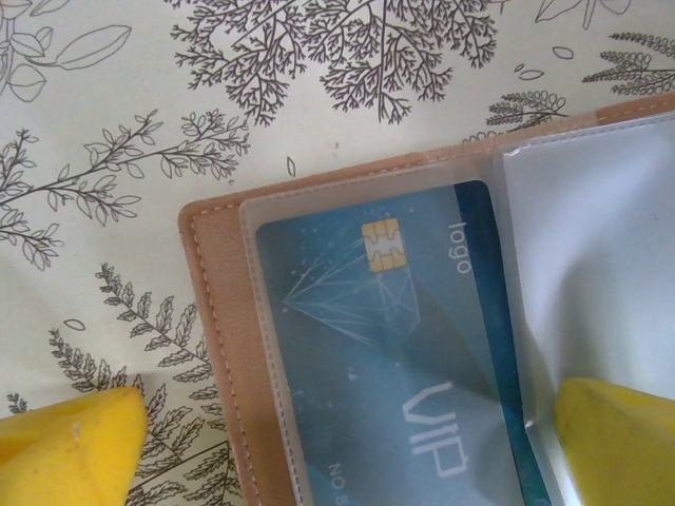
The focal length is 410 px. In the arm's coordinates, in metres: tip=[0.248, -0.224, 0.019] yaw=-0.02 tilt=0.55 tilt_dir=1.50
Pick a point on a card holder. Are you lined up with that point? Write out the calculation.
Card holder: at (212, 226)
Where the gripper would land: (349, 403)
Offset right in the picture ≈ -0.033 m
Offset up in the picture ≈ 0.041 m
Picture right, in the arm's axes = (cos(yaw), sin(yaw)) = (cos(-0.02), sin(-0.02)) = (1.000, -0.020)
Picture up, in the arm's axes = (-sin(yaw), cos(yaw)) = (0.020, 1.000)
Move = offset right × picture right + offset up × picture up = -0.033 × (1.000, -0.020) + 0.041 × (0.020, 1.000) = (-0.032, 0.042) m
Target = tip + move = (0.248, -0.224) + (-0.032, 0.042) = (0.216, -0.182) m
Distance to move = √((-0.032)² + 0.042²) = 0.053 m
Lined up (within 0.02 m)? 0.053 ≥ 0.02, so no
